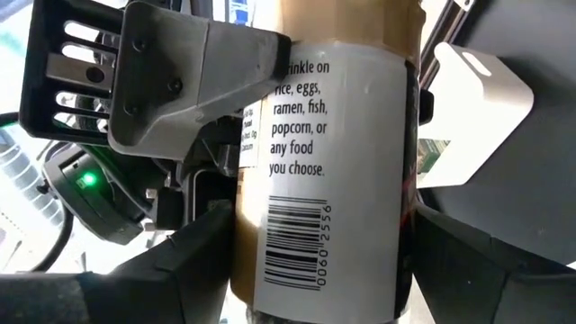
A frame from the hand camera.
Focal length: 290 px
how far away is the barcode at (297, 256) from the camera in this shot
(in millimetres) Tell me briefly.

The distance between the lens and the barcode at (297, 256) is 76 millimetres.

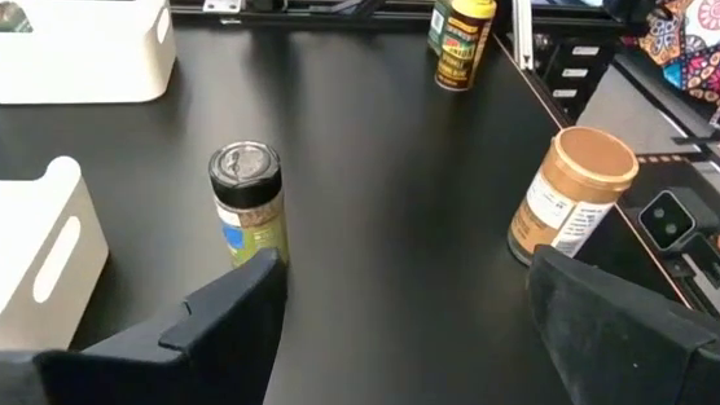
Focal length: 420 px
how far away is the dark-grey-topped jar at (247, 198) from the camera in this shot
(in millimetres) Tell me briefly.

The distance between the lens and the dark-grey-topped jar at (247, 198) is 258 millimetres.

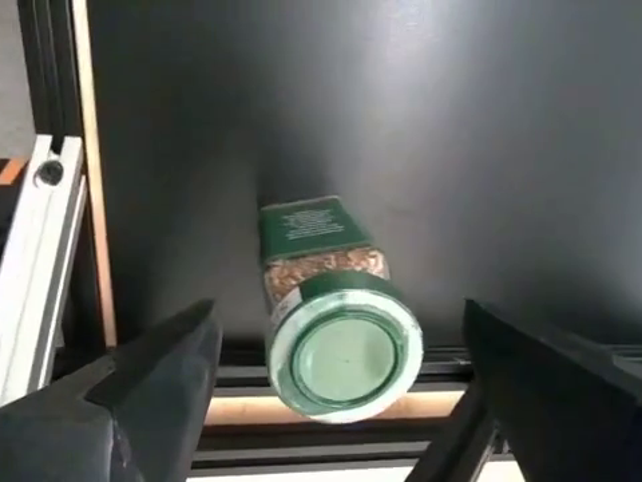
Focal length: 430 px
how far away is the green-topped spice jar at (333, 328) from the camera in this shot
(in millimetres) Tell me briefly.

The distance between the lens and the green-topped spice jar at (333, 328) is 117 millimetres.

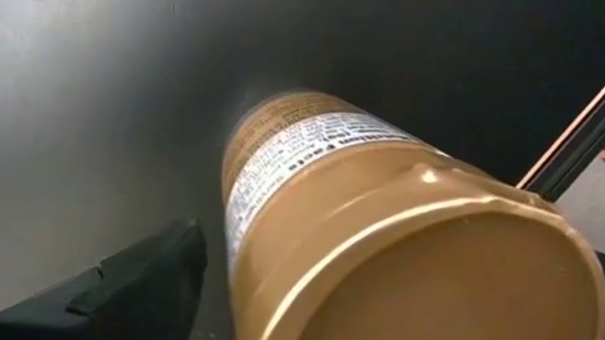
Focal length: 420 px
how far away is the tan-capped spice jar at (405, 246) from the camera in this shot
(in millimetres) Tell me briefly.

The distance between the lens and the tan-capped spice jar at (405, 246) is 57 millimetres.

